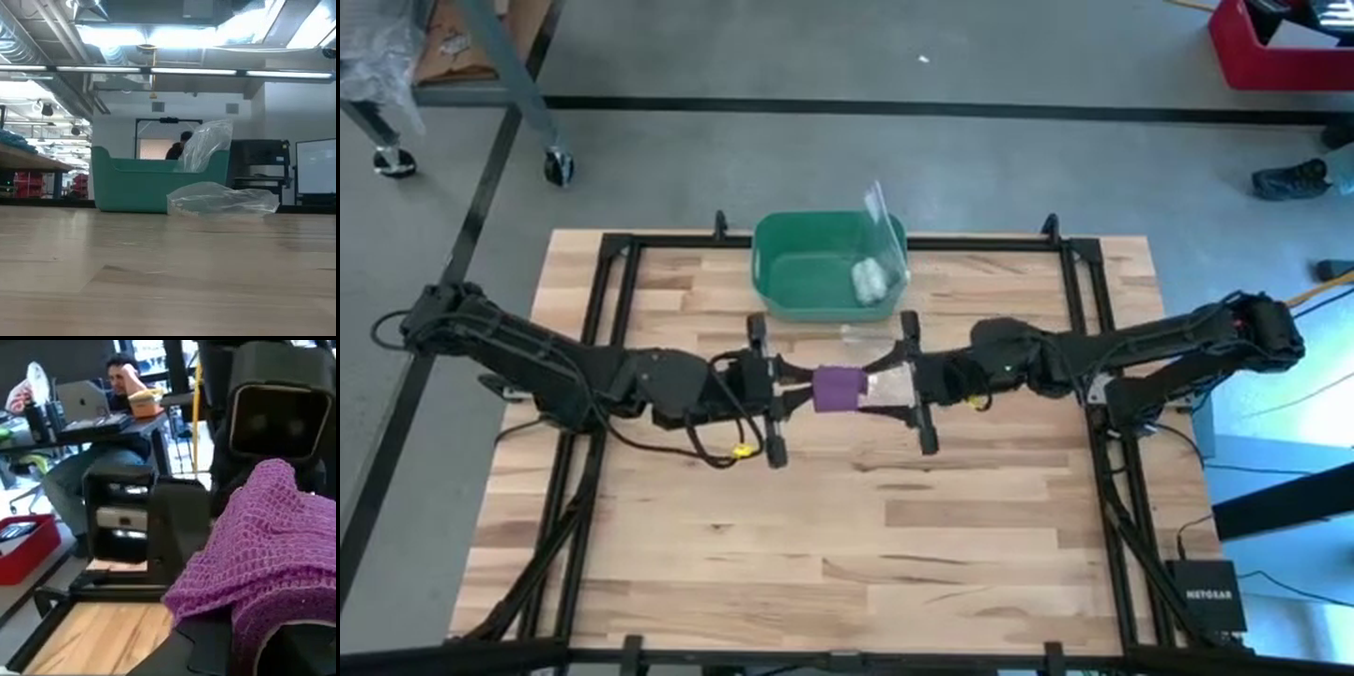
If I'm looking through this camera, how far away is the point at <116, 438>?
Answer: 2018 millimeters.
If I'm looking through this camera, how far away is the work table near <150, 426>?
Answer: 2013 millimeters.
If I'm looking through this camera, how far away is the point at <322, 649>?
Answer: 64 millimeters.
